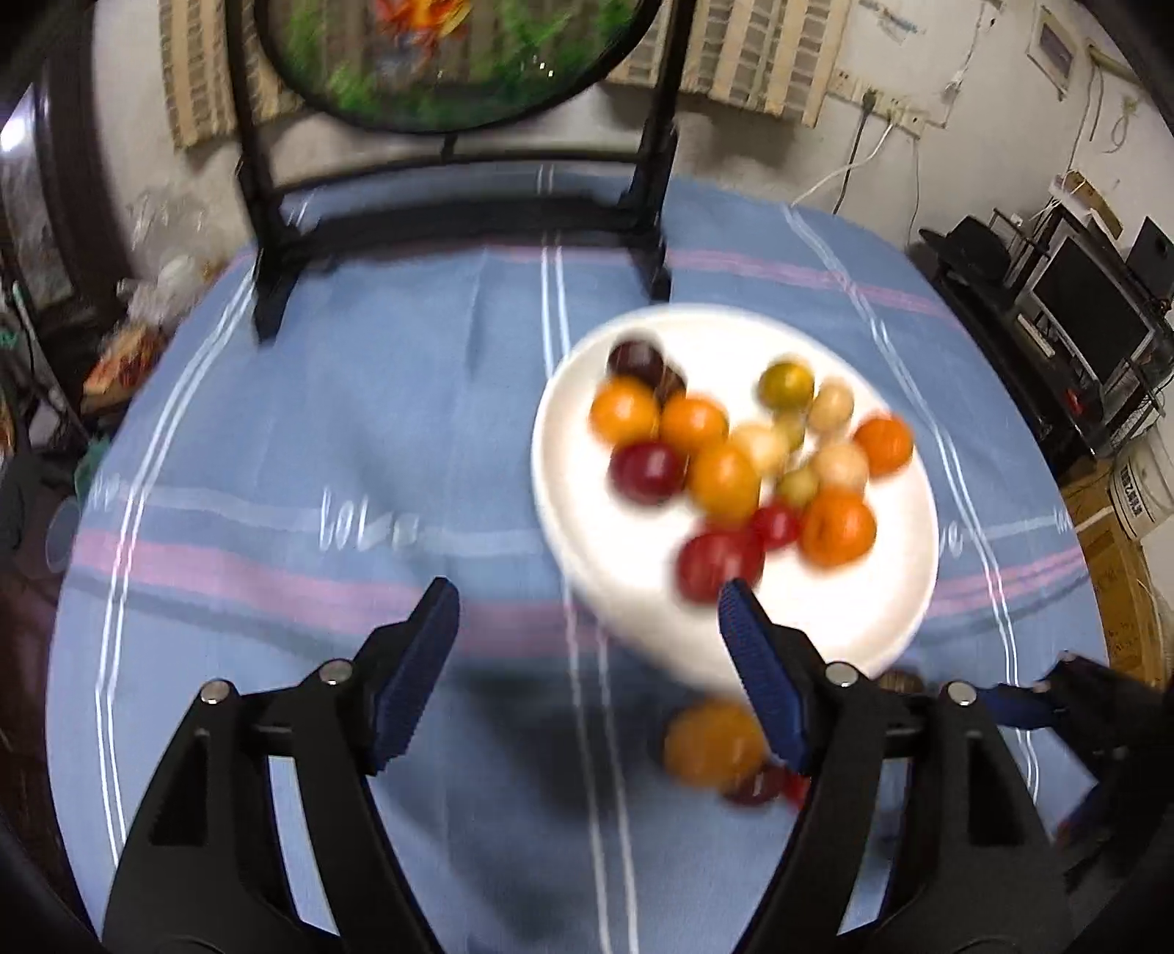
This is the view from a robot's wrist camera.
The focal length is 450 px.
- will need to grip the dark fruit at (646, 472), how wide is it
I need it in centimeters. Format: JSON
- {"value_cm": 3.7}
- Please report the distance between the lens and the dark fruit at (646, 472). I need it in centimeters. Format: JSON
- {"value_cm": 20.9}
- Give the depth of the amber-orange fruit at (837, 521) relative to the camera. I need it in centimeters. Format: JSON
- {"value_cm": 20.1}
